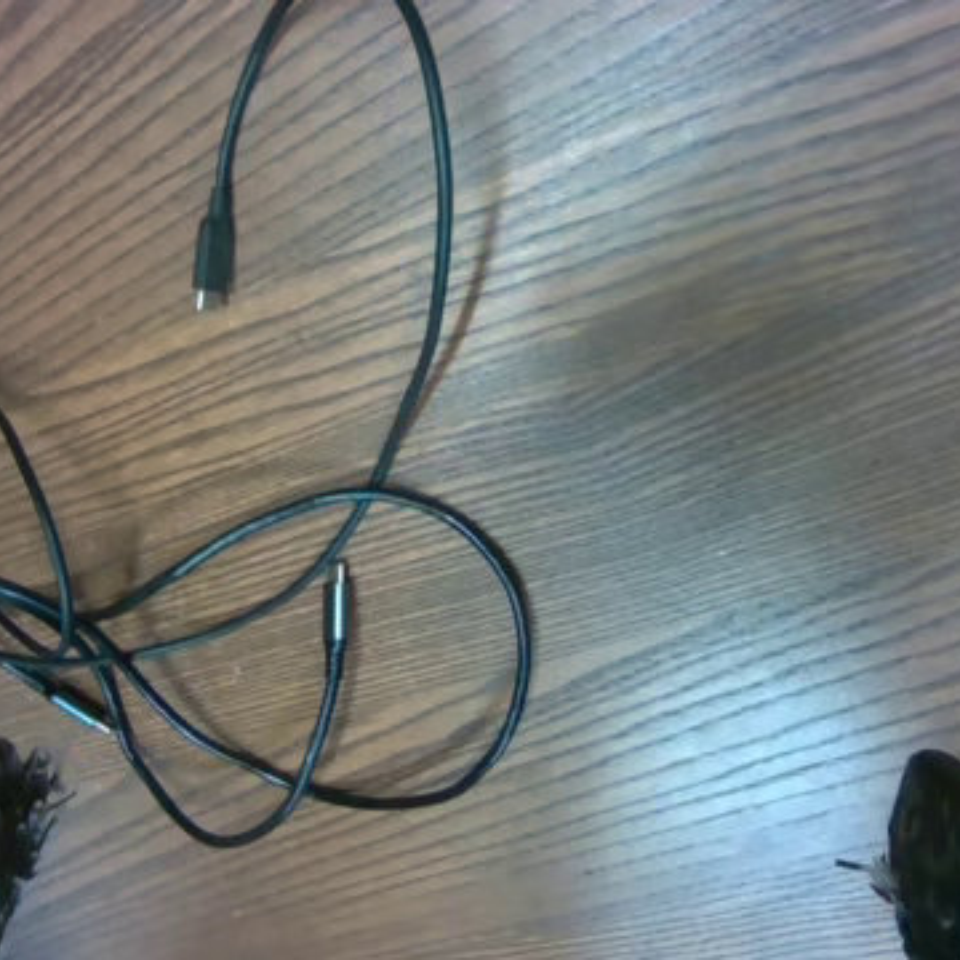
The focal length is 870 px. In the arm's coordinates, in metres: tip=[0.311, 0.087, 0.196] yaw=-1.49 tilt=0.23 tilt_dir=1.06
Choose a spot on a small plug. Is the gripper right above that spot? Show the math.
Small plug: pixel (214, 238)
Spot straight below the gripper: (600, 399)
Gap right in the picture: about -0.131 m
Gap up in the picture: about 0.051 m
Picture right, in the arm's axes = (cos(yaw), sin(yaw)) = (cos(-1.49), sin(-1.49)) = (0.081, -0.997)
Picture up, in the arm's axes = (-sin(yaw), cos(yaw)) = (0.997, 0.081)
Move = gap right * picture right + gap up * picture up = -0.131 * (0.081, -0.997) + 0.051 * (0.997, 0.081) = (0.040, 0.135) m
New position = tip + move = (0.311, 0.087) + (0.040, 0.135) = (0.351, 0.222) m
Distance to move = sqrt(0.040^2 + 0.135^2) = 0.141 m
Lined up (within 0.02 m)? 0.141 >= 0.02, so no
